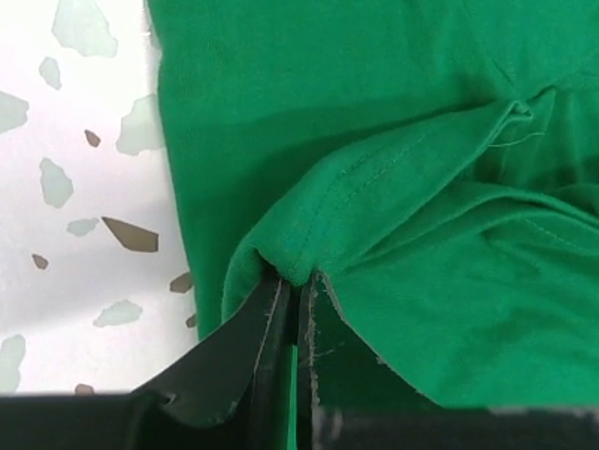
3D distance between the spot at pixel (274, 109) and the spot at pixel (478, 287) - 9.9 cm.
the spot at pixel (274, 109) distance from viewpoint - 17.2 cm.
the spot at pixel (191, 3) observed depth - 15.5 cm.
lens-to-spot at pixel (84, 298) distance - 17.6 cm.
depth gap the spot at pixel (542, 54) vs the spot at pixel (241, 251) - 4.3 cm.
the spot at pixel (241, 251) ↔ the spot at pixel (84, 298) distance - 5.7 cm.
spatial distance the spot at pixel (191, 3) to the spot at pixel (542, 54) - 11.9 cm.
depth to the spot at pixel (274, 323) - 10.6 cm.
